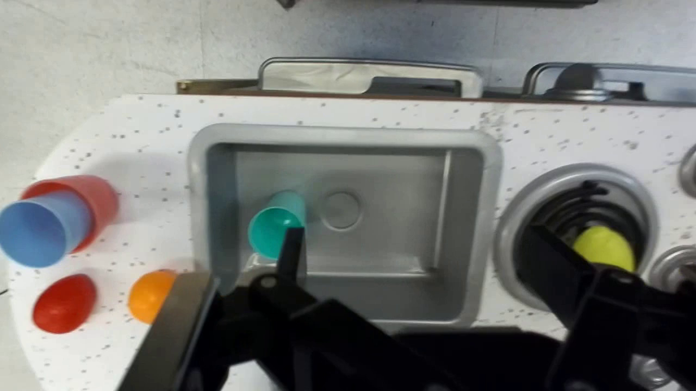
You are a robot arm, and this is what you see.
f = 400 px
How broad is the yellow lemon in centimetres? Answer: 2.8 cm
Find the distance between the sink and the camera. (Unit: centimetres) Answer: 32.0 cm
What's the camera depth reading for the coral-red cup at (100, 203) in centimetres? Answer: 30.7 cm
